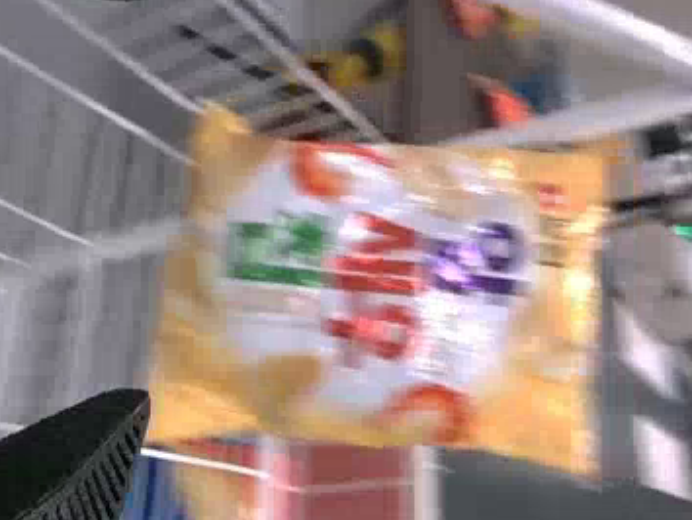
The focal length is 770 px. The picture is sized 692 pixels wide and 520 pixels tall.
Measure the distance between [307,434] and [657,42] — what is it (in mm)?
271

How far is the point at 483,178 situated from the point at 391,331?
0.328 ft

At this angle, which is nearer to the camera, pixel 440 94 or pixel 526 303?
pixel 526 303

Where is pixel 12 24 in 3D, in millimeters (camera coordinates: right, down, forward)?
(-668, -479, 1615)

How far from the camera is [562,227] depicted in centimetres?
42.1

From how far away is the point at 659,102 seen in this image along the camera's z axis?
0.413 metres

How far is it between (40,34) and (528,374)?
1552 millimetres

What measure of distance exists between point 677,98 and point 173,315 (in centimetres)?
29.8

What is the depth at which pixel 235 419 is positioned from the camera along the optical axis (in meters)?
0.422

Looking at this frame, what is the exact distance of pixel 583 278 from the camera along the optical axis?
0.421 m

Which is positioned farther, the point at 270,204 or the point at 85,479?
the point at 270,204

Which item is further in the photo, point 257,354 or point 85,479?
point 257,354

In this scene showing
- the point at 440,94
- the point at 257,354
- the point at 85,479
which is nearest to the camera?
the point at 85,479

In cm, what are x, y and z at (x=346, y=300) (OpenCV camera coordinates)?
(0.1, 2.0, 40.6)

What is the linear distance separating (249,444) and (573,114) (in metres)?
0.275

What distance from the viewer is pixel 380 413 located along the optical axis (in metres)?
0.406

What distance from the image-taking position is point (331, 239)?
411 mm

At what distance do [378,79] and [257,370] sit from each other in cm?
183.6

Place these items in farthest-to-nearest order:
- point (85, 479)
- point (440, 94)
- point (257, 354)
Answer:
1. point (440, 94)
2. point (257, 354)
3. point (85, 479)

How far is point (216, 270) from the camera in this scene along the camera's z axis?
413 mm

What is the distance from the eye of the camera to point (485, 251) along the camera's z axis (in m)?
0.413

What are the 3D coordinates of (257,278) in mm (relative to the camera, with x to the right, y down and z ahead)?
(-44, 9, 408)

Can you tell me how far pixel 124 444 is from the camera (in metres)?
0.162
